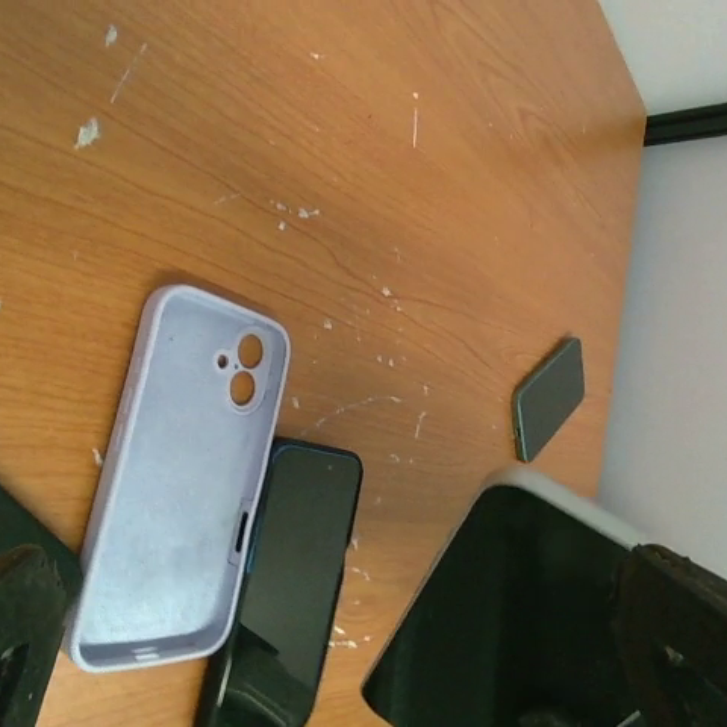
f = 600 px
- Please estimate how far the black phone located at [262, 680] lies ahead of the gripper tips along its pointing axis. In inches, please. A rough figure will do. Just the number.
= 5
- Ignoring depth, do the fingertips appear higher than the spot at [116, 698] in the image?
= yes
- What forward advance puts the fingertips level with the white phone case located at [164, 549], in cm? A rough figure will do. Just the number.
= 12
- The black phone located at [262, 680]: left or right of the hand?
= left
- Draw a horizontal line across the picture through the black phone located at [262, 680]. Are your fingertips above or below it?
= above
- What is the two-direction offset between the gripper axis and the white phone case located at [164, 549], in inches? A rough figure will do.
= left: 3 / down: 4
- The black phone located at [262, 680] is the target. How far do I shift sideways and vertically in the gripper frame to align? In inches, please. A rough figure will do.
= left: 1 / down: 7
